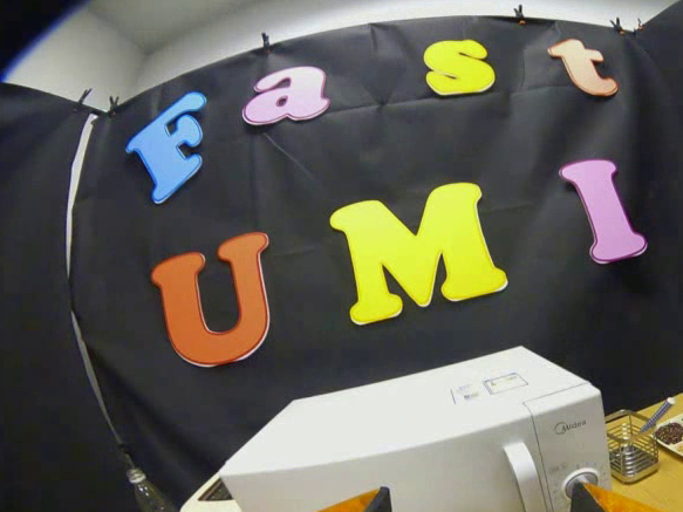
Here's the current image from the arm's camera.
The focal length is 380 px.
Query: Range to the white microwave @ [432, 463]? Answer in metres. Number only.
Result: 0.261
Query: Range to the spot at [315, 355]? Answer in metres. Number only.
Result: 0.745
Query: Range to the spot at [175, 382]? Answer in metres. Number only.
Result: 0.756
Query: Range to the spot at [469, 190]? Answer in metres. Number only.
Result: 0.790
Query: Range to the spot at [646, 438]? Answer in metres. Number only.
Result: 0.323
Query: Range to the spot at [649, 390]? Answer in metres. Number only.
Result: 0.571
